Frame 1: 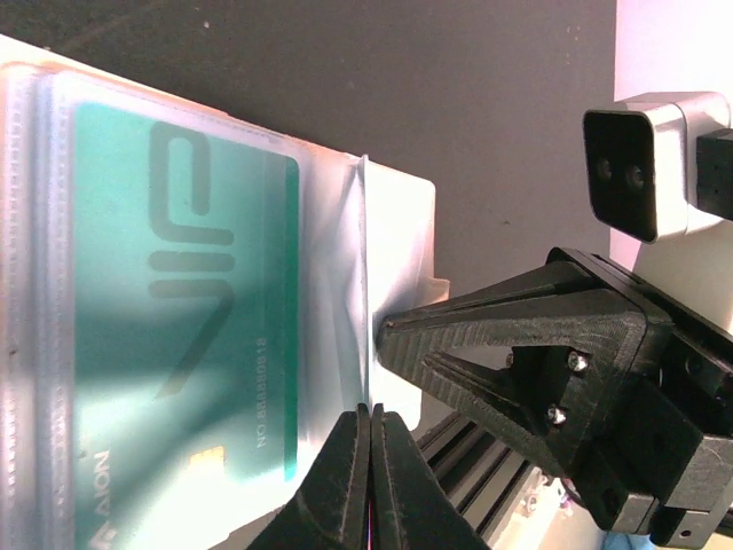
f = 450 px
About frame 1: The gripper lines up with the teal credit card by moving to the left.
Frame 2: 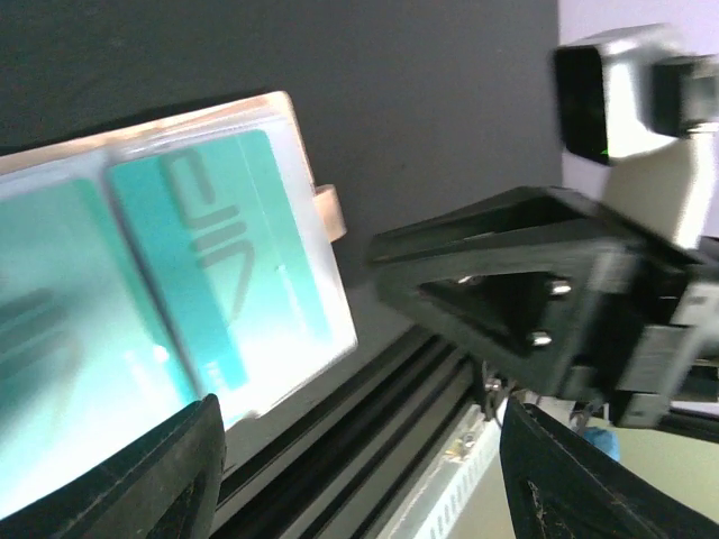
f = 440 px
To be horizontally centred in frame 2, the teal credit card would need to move right.
